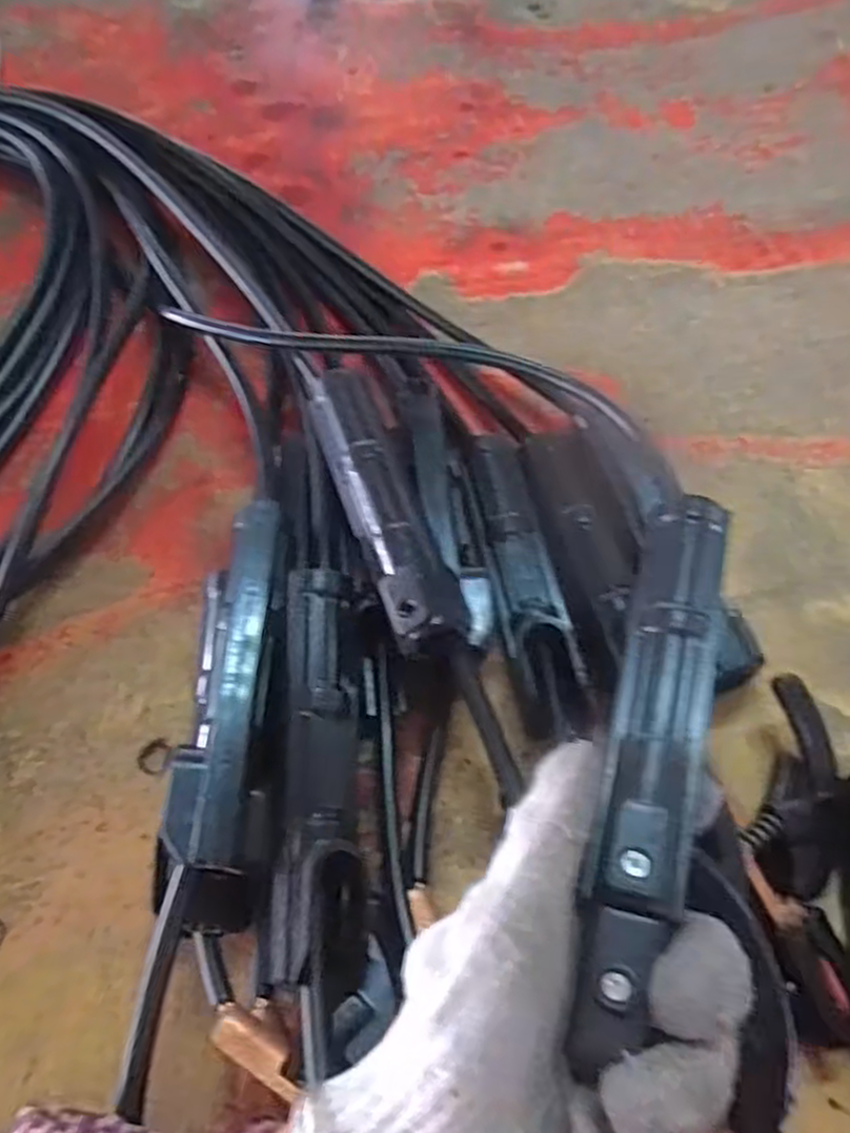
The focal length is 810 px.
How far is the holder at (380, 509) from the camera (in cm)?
37.5
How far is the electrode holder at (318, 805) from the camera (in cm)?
31.5
